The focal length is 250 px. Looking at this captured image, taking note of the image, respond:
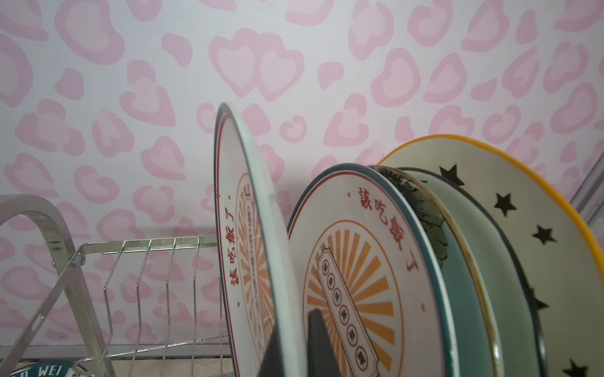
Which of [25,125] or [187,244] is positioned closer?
[187,244]

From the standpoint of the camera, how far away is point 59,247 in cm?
20.6

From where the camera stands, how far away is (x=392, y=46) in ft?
1.083

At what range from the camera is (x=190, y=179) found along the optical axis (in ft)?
1.212

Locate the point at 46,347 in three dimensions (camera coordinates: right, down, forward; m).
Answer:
(-0.487, 0.283, 0.458)

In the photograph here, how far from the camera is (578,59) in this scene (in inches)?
14.16

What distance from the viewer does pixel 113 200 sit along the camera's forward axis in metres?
0.367

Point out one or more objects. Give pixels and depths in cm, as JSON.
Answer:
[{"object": "sunburst plate", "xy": [248, 231], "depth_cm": 16.3}, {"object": "rack", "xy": [160, 244], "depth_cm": 25.9}]

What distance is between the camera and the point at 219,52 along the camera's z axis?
308 mm

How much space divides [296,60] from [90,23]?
0.799ft

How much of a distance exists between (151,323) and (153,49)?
458 mm

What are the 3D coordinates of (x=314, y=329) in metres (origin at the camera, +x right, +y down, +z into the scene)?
(0.004, 0.043, 0.081)

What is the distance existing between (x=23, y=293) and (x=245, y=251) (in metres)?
0.516

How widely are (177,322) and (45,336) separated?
24.0 centimetres

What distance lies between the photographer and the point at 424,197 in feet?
0.465

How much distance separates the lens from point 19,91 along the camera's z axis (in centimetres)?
29.3

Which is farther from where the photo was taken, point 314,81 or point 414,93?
point 414,93
